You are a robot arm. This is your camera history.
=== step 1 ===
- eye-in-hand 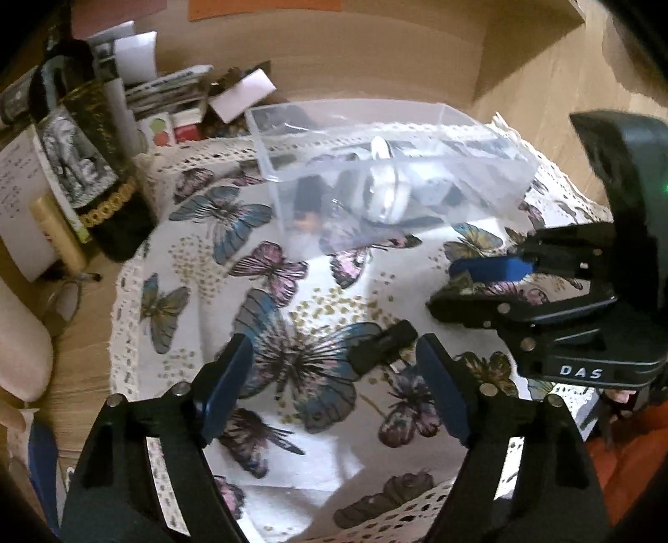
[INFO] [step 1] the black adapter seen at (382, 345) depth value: 14.2 centimeters
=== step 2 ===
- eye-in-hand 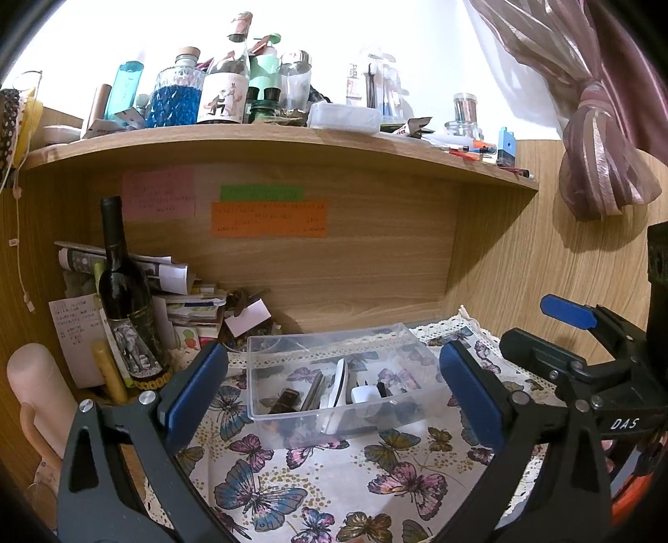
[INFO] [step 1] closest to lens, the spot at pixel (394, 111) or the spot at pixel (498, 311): the spot at pixel (498, 311)
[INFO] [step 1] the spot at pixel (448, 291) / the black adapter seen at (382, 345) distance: 5.2 centimeters
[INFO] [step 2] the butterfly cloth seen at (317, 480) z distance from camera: 20.9 centimeters
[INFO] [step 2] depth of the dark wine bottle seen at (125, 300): 21.6 centimeters
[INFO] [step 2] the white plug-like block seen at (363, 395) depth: 30.6 centimeters
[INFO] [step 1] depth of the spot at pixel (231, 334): 13.9 centimeters
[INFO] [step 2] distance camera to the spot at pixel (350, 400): 30.7 centimeters
